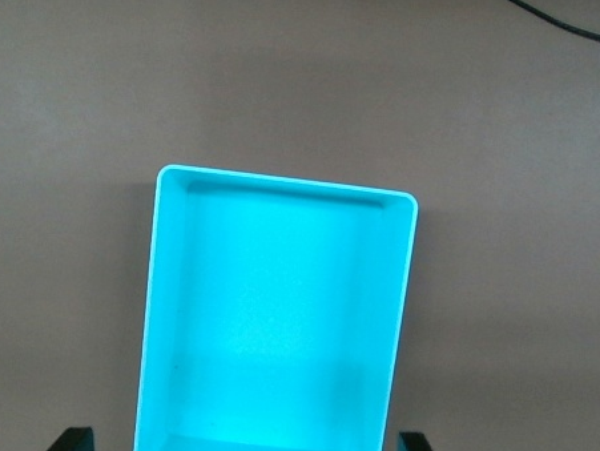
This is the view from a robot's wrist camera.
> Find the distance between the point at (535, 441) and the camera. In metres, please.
Roughly 0.601 m from the viewpoint.
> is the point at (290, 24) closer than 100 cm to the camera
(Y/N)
Y
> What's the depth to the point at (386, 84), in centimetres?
Close to 57.7 cm.
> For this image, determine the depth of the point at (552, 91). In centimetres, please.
Somewhere near 58.3 cm.
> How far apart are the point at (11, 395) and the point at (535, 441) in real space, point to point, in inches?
That's roughly 24.4 in.
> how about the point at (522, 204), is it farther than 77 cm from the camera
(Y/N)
N
